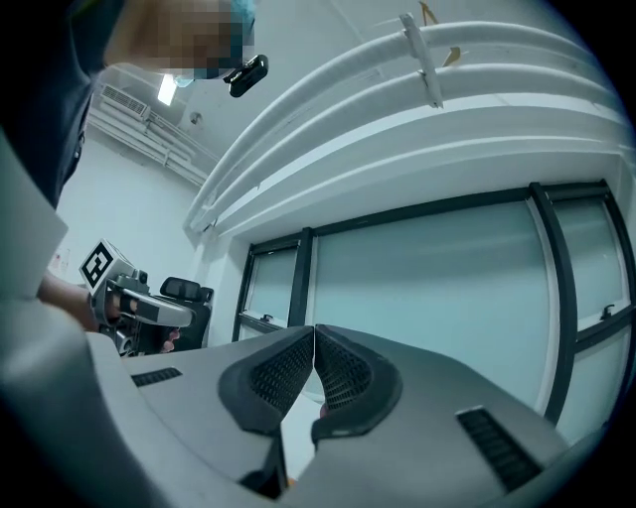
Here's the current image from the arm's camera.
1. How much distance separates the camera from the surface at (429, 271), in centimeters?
About 73.5 centimeters.
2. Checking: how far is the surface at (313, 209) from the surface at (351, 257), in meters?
About 0.435 meters.
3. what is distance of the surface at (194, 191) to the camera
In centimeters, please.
About 200.1 centimeters.
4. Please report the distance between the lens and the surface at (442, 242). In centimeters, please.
About 73.1 centimeters.
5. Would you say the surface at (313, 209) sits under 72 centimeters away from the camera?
No.
